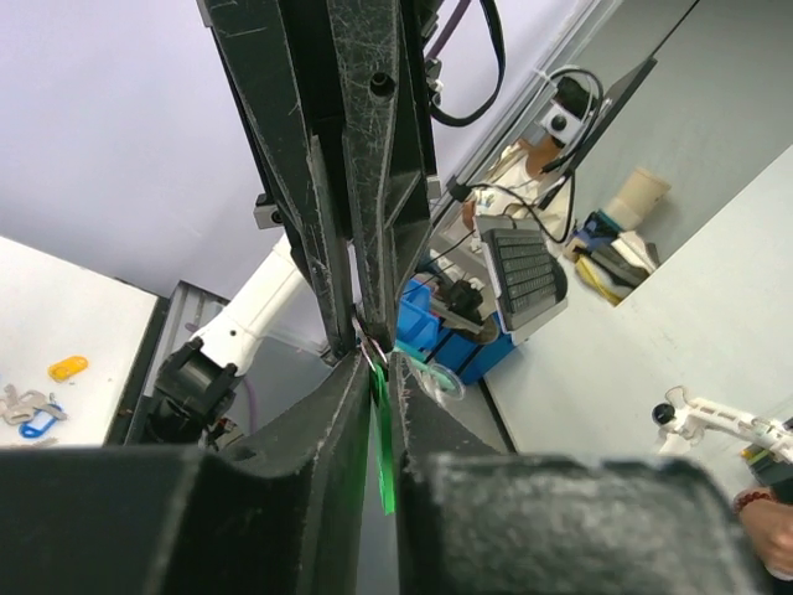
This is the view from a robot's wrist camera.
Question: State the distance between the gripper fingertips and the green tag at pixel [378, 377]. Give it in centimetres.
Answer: The distance from the fingertips to the green tag at pixel [378, 377] is 0.9 centimetres.

